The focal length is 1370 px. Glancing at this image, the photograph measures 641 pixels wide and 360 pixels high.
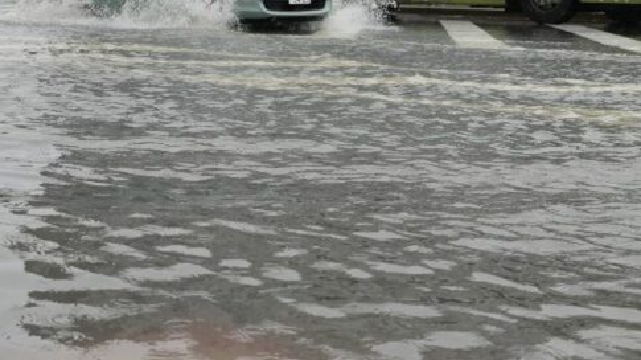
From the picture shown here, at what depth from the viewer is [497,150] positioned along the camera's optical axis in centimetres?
708

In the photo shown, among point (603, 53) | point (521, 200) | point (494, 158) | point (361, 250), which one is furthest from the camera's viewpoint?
point (603, 53)

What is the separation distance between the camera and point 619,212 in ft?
17.8

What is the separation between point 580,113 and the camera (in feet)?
29.2

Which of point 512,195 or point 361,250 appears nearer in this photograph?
point 361,250

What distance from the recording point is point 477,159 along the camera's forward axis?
22.1 ft

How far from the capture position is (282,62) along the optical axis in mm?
12263

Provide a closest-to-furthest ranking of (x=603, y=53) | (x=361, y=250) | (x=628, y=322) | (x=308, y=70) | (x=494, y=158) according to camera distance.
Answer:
(x=628, y=322), (x=361, y=250), (x=494, y=158), (x=308, y=70), (x=603, y=53)

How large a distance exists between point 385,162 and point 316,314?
2.93 meters

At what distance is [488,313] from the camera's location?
377 centimetres

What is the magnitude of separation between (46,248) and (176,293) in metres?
0.71

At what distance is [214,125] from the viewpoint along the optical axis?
7822 millimetres

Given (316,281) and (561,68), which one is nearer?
(316,281)

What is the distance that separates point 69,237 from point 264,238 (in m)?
0.66

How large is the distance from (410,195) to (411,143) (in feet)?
5.26

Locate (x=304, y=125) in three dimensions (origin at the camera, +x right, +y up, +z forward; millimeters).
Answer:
(-92, 317, 7912)

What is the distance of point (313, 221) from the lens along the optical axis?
198 inches

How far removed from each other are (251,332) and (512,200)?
2350 millimetres

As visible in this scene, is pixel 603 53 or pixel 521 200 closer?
pixel 521 200

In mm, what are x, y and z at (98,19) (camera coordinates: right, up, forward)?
(-3008, 2174, 18387)

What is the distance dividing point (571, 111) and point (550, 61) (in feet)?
14.4

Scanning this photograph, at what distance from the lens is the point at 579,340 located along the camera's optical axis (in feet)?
11.6

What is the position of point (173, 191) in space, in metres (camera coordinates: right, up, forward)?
(-0.60, -0.05, 5.59)
